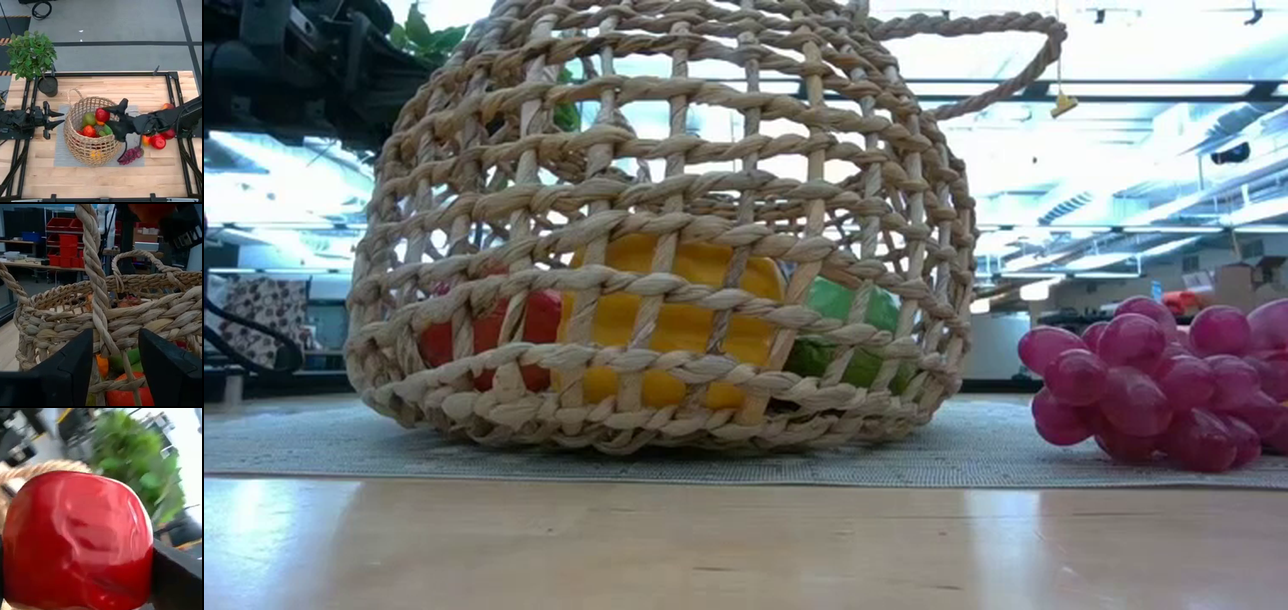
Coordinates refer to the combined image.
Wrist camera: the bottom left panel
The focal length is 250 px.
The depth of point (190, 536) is 352.4 centimeters.
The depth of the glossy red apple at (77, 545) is 8.3 centimeters.
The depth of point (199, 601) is 7.5 centimeters.
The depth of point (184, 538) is 352.6 centimeters.
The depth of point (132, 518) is 9.2 centimeters.
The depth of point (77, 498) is 8.7 centimeters.
